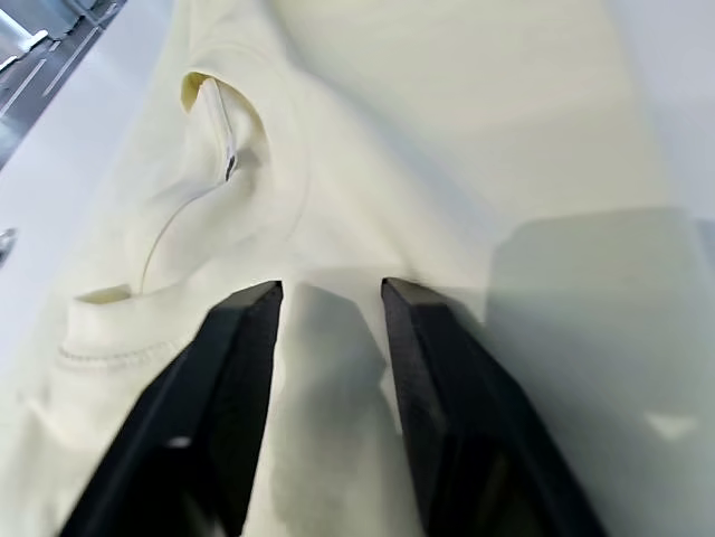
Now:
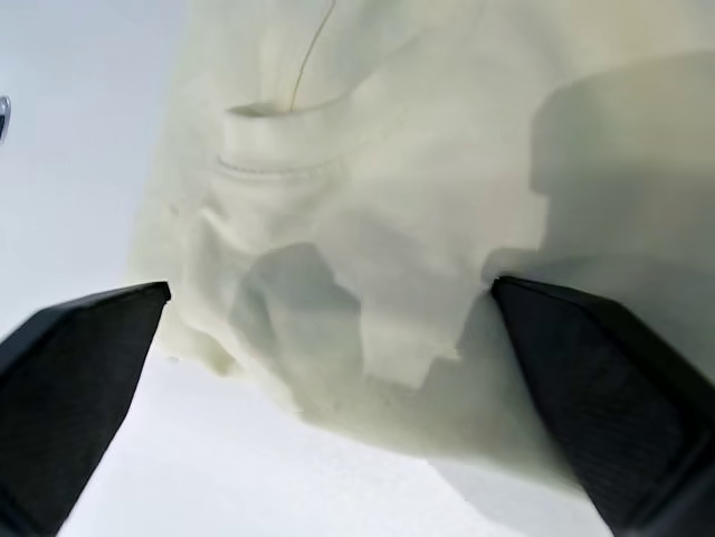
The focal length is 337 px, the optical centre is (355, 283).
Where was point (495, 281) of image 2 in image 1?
moved
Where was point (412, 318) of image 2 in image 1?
out of view
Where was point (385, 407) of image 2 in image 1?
out of view
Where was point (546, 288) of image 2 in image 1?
on the gripper
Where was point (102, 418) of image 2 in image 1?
on the gripper
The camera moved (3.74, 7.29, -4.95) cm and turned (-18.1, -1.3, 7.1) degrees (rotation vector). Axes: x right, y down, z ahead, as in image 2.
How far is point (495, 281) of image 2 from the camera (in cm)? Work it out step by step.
In image 1: it moved, so can't triangulate
Depth ≈ 8.8 cm
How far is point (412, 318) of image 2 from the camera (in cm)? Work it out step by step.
In image 1: out of view, so can't triangulate
Depth ≈ 9.1 cm
